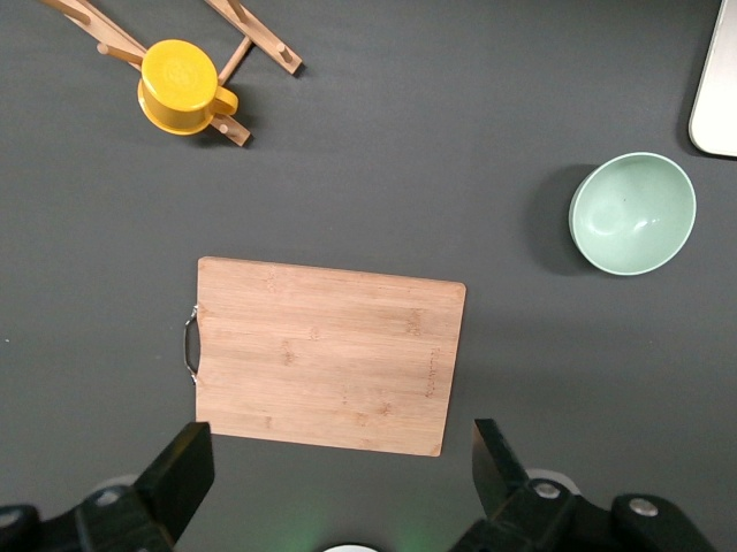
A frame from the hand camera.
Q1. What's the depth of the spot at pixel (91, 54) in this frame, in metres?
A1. 0.510

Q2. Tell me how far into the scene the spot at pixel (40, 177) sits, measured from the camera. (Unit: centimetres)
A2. 53.9

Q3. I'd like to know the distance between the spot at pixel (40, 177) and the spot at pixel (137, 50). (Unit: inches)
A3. 8.3

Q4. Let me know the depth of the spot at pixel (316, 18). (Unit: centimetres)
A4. 49.9

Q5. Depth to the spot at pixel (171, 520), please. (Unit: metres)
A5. 0.120

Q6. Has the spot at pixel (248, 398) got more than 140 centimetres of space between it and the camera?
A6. no

